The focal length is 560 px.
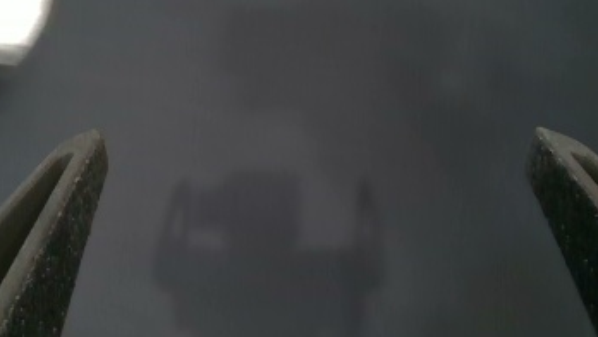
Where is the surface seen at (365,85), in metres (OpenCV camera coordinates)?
(0.037, -0.047, 0.320)

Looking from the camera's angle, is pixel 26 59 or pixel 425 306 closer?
pixel 26 59

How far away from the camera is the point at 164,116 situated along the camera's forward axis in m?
0.31

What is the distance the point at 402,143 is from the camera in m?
0.32

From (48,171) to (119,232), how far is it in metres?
0.21

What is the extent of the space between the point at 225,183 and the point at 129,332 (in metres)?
0.10

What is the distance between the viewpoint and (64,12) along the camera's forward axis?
303 mm

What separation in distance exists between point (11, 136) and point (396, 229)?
224 mm

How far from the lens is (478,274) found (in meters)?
0.33

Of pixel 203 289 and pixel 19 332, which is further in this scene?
pixel 203 289

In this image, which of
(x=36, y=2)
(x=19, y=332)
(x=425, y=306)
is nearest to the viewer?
(x=19, y=332)

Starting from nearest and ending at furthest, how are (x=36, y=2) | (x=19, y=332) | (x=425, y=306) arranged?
(x=19, y=332) → (x=36, y=2) → (x=425, y=306)

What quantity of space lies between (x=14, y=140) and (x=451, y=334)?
273 millimetres

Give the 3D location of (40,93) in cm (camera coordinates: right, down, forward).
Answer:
(-14.5, -4.2, 30.4)

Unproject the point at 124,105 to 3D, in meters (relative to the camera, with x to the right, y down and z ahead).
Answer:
(-0.098, -0.035, 0.308)

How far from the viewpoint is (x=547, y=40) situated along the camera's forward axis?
329 mm

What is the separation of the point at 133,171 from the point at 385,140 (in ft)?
0.47

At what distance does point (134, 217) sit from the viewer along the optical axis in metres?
0.31

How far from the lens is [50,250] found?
0.09m

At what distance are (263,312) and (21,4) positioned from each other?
8.54 inches

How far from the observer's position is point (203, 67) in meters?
0.31

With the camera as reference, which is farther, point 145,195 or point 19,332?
point 145,195

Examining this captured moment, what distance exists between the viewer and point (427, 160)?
32.5cm
